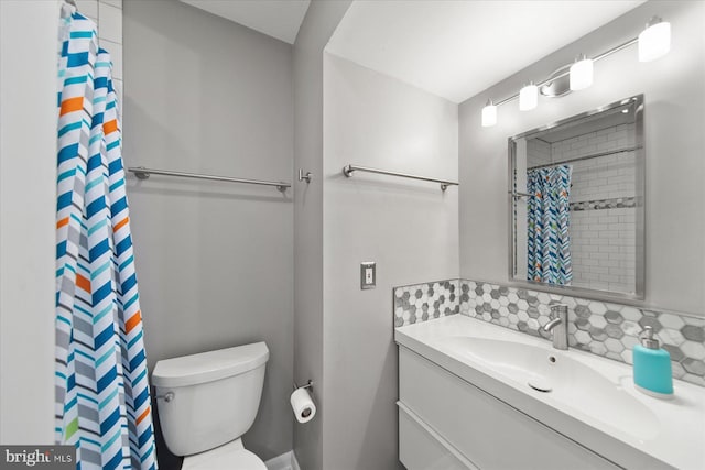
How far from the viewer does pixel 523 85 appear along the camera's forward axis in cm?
127

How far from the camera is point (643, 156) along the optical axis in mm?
918

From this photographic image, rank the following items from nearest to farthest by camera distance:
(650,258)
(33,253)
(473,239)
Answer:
(33,253) → (650,258) → (473,239)

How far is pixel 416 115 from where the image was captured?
1.40 metres

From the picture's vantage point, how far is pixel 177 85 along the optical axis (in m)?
1.24

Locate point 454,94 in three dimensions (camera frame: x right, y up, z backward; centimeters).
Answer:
(58, 81, -147)

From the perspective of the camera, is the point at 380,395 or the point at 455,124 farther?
the point at 455,124

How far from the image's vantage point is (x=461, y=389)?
0.94 metres

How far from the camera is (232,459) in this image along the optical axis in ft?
3.41

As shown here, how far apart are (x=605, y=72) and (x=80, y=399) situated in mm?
1960

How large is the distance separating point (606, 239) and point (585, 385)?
1.83ft

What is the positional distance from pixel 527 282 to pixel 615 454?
77 cm

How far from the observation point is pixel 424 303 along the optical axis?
1.39m

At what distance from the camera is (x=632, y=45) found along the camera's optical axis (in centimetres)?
94

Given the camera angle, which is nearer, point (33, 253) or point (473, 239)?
point (33, 253)

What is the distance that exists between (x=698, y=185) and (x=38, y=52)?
148cm

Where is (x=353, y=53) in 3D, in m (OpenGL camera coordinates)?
(0.00, 0.80, -1.13)

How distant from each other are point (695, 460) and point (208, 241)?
166 centimetres

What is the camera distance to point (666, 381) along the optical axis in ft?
2.41

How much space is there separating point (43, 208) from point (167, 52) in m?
1.43

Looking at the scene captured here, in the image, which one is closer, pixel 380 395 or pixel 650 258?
pixel 650 258

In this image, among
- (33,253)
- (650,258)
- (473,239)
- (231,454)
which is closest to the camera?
(33,253)

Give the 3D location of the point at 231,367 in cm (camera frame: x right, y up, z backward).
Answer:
(-52, -57, -112)
